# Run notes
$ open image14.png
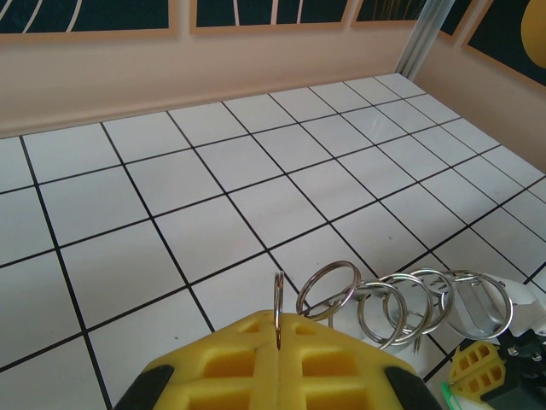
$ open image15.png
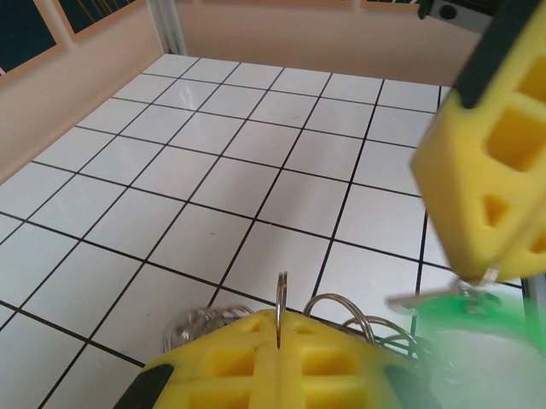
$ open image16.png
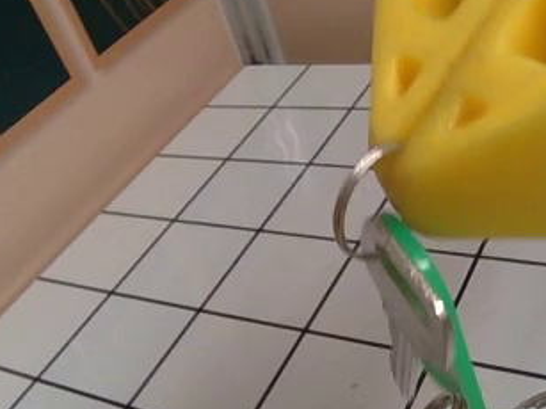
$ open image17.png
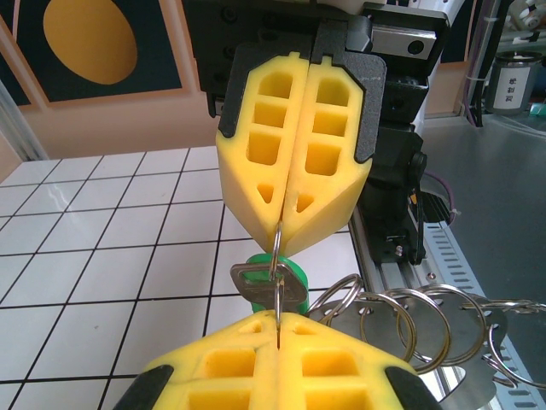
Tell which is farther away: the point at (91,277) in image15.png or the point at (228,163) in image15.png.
The point at (228,163) in image15.png
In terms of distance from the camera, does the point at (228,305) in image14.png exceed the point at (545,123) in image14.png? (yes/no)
No
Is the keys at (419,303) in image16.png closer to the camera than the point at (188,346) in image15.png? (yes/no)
No
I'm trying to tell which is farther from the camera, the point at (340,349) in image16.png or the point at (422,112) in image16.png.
The point at (340,349) in image16.png
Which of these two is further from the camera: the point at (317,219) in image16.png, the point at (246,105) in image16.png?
The point at (246,105) in image16.png
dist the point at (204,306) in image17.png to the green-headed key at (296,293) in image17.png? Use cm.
Approx. 34.7 centimeters
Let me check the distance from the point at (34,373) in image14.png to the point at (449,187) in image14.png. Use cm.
Approx. 58.8 centimeters
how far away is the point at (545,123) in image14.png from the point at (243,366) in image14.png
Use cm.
Approx. 84.8 centimeters
